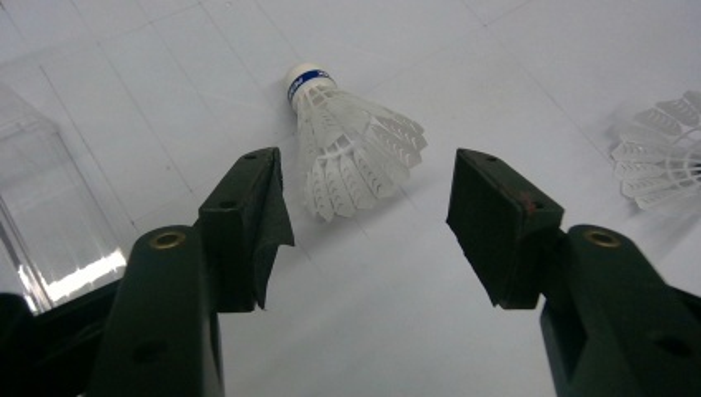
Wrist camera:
The point at (280,358) is less than 0.08 metres from camera, true? Yes or no?
Answer:
no
I need to know which of the point at (463,52) and the point at (467,339) is farther from the camera.
Answer:
The point at (463,52) is the farther one.
What's the depth to the point at (576,242)?
Answer:
Roughly 0.073 metres.
Does the point at (500,320) sit beyond the 0.3 metres mark from the camera? Yes or no?
Answer:
no
Is it more than 0.3 metres from the camera to the point at (658,204)? Yes or no?
Answer:
no
does the point at (427,295) sit further than 0.4 metres away from the lens
Yes or no?
Answer:
no
I want to know how far the point at (280,358) is from the point at (467,339).
Answer:
It's about 0.088 metres.
Roughly how far is the point at (500,320) from the point at (658,204) in the actual scene?
Answer:
Around 0.128 metres.
